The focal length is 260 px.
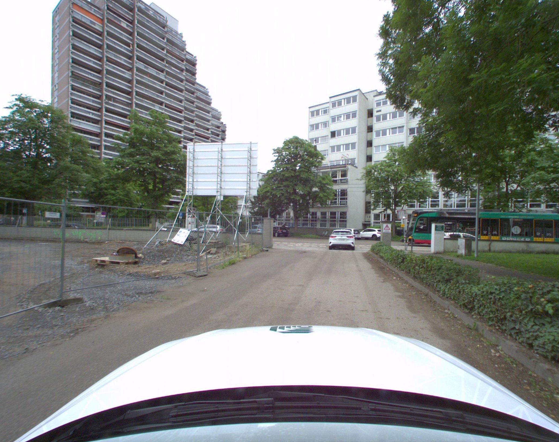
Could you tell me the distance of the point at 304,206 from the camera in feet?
122

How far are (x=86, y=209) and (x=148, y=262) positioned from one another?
62.5 m

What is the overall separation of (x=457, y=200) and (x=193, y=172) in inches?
1627

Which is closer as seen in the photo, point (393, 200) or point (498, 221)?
point (498, 221)

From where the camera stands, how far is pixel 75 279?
23.7ft

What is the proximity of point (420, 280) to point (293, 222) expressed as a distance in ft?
134

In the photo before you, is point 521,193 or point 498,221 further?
point 521,193

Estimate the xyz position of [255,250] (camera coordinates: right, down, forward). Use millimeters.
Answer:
(-1277, 1616, 14415)

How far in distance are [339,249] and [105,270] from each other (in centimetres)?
1331

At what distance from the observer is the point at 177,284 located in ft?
22.9

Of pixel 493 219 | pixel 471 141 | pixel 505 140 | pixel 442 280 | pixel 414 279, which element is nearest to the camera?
pixel 471 141

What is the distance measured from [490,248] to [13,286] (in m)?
20.5

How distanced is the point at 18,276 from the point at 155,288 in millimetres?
4425

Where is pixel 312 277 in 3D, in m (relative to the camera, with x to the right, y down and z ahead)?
(1.00, 1.67, 7.81)

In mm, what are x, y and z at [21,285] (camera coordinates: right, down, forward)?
(-6339, 1583, 6638)

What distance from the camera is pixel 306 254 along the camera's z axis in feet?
45.3

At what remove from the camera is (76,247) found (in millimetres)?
16295

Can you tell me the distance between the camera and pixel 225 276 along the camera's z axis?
311 inches

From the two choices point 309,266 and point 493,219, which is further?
point 493,219

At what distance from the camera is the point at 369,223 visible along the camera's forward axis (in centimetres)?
4724

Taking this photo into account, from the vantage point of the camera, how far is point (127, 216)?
60479 millimetres

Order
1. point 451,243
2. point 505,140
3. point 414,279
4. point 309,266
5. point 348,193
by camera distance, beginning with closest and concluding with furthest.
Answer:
point 505,140 < point 414,279 < point 309,266 < point 451,243 < point 348,193

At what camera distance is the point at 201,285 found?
22.7 feet
